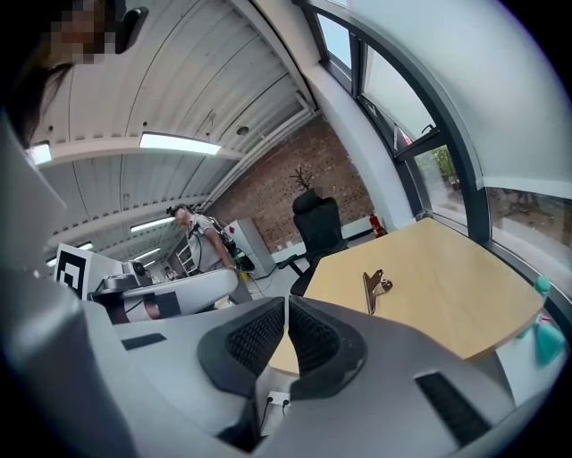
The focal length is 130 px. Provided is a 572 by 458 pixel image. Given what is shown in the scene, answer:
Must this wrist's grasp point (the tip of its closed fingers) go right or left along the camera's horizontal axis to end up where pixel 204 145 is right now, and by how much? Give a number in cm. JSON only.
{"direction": "left", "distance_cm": 120.0}

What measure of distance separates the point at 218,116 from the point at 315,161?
1908 millimetres

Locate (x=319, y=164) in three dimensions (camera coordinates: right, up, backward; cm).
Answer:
(65.6, 131.4, -249.7)

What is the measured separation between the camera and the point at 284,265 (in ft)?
4.118

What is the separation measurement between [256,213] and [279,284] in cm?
182.0

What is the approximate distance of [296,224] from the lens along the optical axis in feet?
4.759

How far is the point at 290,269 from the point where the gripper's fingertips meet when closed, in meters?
2.900

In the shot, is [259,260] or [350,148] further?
[259,260]

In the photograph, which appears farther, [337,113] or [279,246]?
[279,246]

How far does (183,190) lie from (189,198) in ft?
1.658

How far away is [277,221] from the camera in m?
3.199

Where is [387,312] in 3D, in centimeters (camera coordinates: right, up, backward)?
(23.6, -19.3, -24.5)

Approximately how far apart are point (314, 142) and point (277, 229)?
208.1 centimetres

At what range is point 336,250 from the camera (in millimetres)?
857

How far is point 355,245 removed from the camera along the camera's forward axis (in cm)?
233.3

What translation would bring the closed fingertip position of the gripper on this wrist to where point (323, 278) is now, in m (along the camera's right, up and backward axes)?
(0.170, -0.158, -0.453)

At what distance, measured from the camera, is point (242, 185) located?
10.765ft

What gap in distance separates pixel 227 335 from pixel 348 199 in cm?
278.5

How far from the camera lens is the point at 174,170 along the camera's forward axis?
2104mm

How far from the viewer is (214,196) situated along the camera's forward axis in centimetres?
342.3

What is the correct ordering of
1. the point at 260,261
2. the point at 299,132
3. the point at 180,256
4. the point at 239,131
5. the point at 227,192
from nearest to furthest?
the point at 239,131
the point at 299,132
the point at 260,261
the point at 227,192
the point at 180,256

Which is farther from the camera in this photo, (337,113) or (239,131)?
(239,131)

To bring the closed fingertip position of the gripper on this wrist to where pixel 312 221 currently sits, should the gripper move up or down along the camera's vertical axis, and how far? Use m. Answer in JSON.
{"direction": "up", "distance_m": 0.139}

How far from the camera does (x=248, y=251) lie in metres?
3.025

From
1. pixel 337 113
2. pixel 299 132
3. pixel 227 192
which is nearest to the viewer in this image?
pixel 337 113

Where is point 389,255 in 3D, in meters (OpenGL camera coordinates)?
(0.389, -0.095, -0.437)

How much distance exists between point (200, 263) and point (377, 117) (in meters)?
2.406
